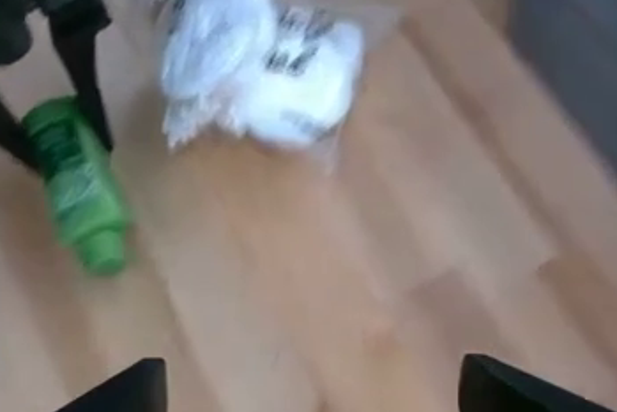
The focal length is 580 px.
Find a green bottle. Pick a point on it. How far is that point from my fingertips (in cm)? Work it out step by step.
Where the fingertips would meet: at (327, 389), depth ≈ 10.9 cm
Green bottle: at (83, 193), depth ≈ 29.1 cm
Forward = object depth − fingertip depth = 29.1 − 10.9 = 18.2 cm
Right of the fingertips ≈ -10.5 cm
Down from the fingertips ≈ -6.8 cm
Total distance = √(forward² + right² + down²) = √(18.2² + (-10.5)² + (-6.8)²) = 22.1 cm
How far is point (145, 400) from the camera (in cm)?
9.2
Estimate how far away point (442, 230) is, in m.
0.289
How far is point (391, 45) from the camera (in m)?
0.316
